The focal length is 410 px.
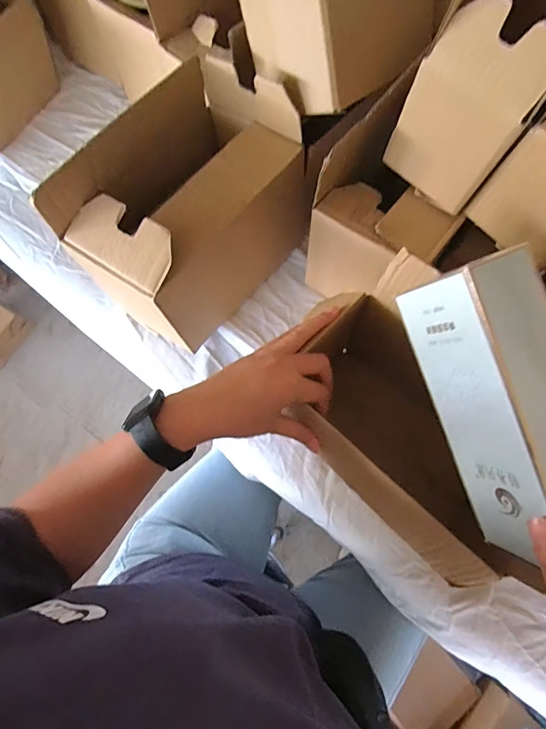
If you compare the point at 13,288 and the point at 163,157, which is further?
the point at 13,288

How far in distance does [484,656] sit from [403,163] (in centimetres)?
54.5

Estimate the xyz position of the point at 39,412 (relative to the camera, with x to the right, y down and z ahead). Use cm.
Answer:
(-68.2, 14.0, 119.1)

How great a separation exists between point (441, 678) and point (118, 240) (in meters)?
1.089

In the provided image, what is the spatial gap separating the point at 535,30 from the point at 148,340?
1.619ft

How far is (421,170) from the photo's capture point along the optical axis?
39.5cm

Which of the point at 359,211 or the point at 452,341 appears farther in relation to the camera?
the point at 359,211

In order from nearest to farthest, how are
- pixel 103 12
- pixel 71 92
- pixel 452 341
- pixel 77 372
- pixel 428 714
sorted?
pixel 452 341
pixel 103 12
pixel 71 92
pixel 428 714
pixel 77 372

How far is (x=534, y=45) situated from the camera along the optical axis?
28.0 cm

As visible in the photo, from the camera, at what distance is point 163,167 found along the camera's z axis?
1.565 ft

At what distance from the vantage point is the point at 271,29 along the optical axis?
377 millimetres

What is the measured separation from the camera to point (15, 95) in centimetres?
62.1

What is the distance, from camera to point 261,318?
0.550 metres

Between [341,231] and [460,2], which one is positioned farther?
[341,231]

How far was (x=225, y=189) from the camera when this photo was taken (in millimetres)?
423

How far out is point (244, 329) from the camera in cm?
57.3

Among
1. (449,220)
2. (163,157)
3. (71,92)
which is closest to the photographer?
(449,220)

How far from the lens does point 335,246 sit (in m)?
0.461

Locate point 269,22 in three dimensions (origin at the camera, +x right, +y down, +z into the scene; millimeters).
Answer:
(-3, -312, 374)

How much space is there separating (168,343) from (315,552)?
0.768 meters

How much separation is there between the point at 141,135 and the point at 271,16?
16.4cm

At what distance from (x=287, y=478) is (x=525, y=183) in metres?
0.392

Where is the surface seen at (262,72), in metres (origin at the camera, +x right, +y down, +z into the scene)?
(-0.010, -0.288, 0.404)
